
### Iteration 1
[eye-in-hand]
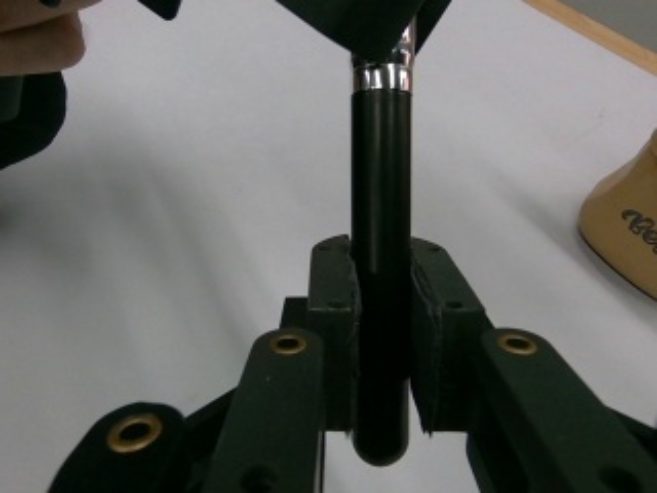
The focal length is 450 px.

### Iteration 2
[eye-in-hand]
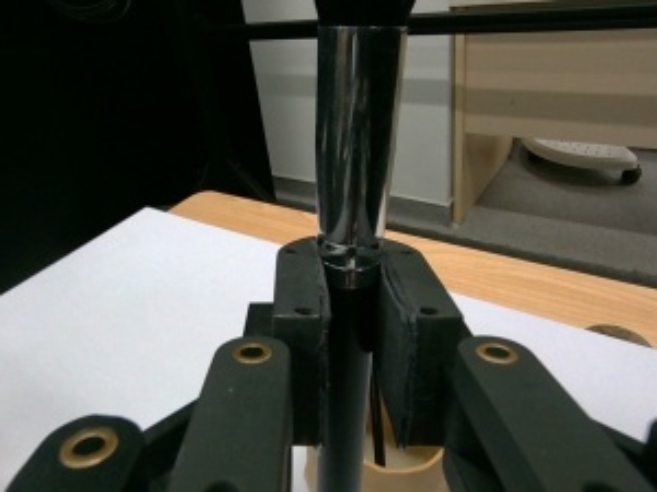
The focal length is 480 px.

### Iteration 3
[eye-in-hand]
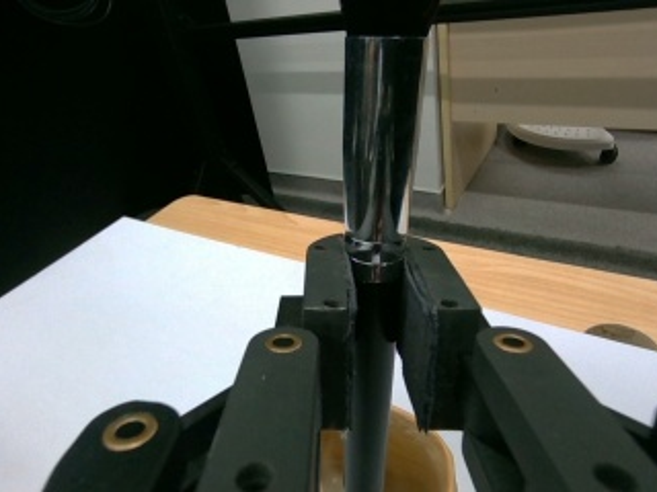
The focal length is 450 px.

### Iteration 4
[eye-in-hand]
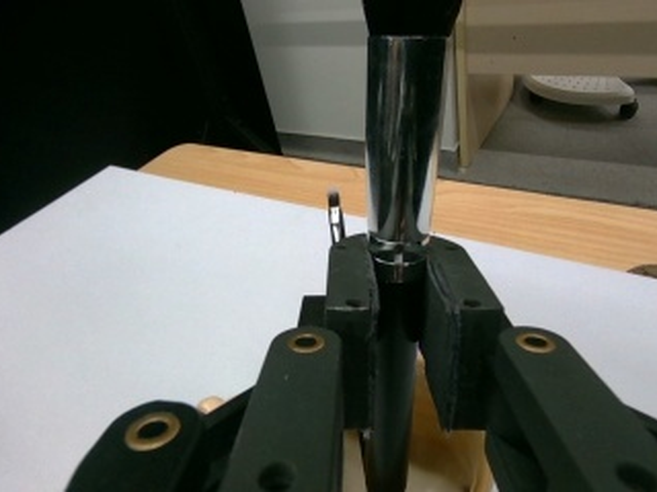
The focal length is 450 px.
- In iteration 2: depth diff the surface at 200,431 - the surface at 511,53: -122.9 centimetres
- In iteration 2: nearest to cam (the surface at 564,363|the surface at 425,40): The surface at 564,363
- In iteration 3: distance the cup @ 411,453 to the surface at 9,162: 115.8 centimetres
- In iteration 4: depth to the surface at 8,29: 96.9 centimetres
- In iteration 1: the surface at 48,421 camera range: 16.4 centimetres
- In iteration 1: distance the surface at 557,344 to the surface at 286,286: 12.6 centimetres
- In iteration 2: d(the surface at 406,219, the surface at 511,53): 61.8 centimetres
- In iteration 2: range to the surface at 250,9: 148.2 centimetres
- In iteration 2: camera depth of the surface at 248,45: 154.5 centimetres
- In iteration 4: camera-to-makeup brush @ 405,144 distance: 8.1 centimetres
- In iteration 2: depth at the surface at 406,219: 168.5 centimetres
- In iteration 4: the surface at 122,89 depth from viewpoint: 120.0 centimetres
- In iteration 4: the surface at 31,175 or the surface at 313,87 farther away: The surface at 313,87
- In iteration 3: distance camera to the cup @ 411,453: 20.0 centimetres
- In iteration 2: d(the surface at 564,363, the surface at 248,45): 147.9 centimetres
